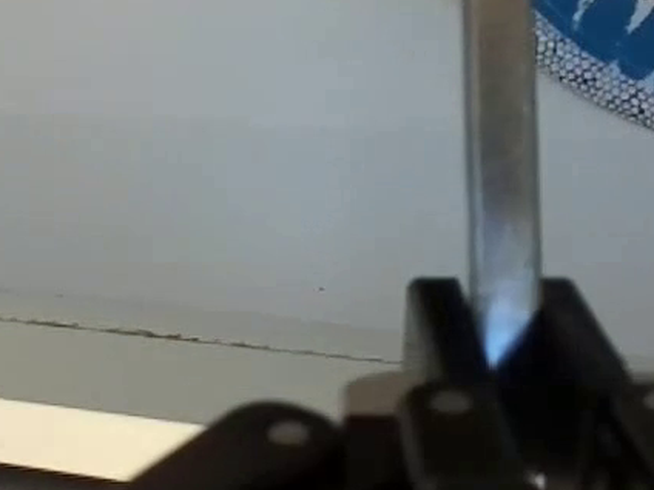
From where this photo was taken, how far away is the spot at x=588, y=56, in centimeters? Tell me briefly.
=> The z-distance from the camera to the spot at x=588, y=56 is 63.0 centimeters.
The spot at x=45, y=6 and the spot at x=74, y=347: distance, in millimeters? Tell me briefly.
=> The distance from the spot at x=45, y=6 to the spot at x=74, y=347 is 346 millimeters.
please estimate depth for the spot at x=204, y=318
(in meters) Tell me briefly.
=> In this image, the depth of the spot at x=204, y=318 is roughly 0.697 meters.
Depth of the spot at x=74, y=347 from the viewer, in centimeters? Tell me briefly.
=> From the lens, the spot at x=74, y=347 is about 47.8 centimeters away.
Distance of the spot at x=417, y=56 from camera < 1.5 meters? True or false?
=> True.
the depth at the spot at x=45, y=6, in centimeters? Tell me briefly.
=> Along the camera's viewing axis, the spot at x=45, y=6 is 74.6 centimeters out.
